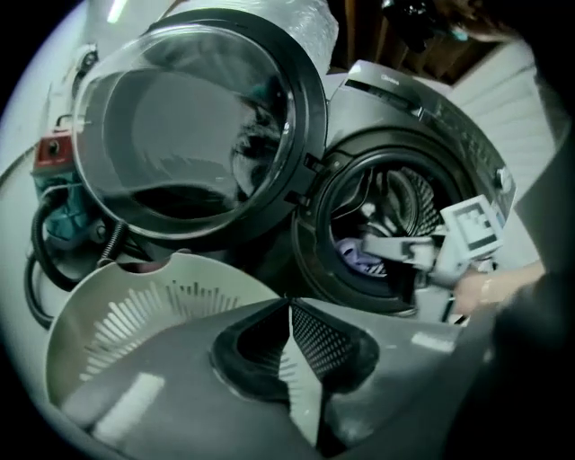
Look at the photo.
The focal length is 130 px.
which one is more distant point x=166, y=219 or point x=320, y=345 Answer: point x=166, y=219
How far away does point x=219, y=287 sit from the point where this was shot? (Unit: inches) Round it. Number only. Answer: 9
What's the z-distance of point x=380, y=290 from the camera? (Unit: inches) Round it. Number only. Answer: 13
How far is point x=285, y=145 to point x=320, y=345? (Unit: inches) Round it. Number only. Answer: 10
Distance of point x=328, y=148 from camera < 20 in? Yes or no? Answer: yes
What depth would a depth sensor at the camera report for point x=285, y=145? (Unit: inches) Round it. Number only. Answer: 8
Could you check if point x=315, y=140 is closer to the camera than 4 in? Yes or no? Answer: no
